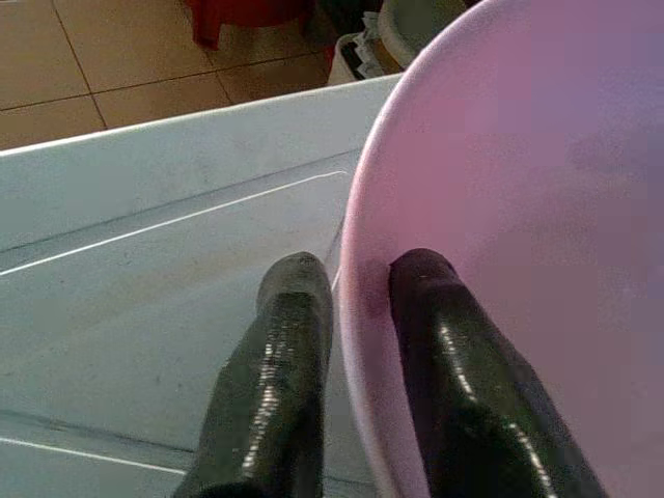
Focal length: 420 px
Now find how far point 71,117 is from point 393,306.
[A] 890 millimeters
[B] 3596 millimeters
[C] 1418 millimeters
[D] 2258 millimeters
[A]
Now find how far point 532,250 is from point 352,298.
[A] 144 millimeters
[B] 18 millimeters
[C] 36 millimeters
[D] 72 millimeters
[D]
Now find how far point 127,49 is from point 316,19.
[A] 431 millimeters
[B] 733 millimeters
[A]
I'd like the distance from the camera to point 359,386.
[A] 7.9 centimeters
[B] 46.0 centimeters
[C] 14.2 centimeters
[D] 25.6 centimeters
[A]
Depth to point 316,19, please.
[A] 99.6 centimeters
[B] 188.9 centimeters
[A]
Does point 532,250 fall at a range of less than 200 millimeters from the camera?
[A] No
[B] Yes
[B]
